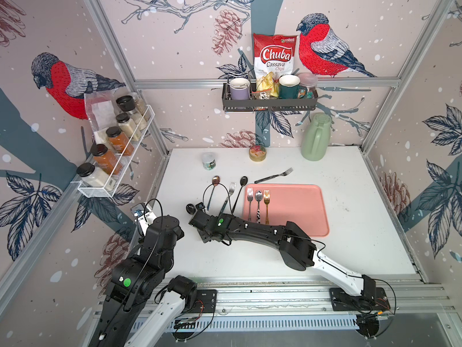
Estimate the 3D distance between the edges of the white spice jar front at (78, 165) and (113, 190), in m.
0.115
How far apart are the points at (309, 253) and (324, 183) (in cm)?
53.2
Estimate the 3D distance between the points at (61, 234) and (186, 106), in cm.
71.3
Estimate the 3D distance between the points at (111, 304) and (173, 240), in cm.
15.3
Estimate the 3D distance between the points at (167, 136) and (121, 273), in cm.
91.2
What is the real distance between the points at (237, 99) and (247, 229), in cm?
51.3
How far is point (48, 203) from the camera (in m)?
0.577
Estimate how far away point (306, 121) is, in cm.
117.1
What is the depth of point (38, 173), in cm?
55.1
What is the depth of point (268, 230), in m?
0.615
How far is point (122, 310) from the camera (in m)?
0.395
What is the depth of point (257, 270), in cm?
82.7
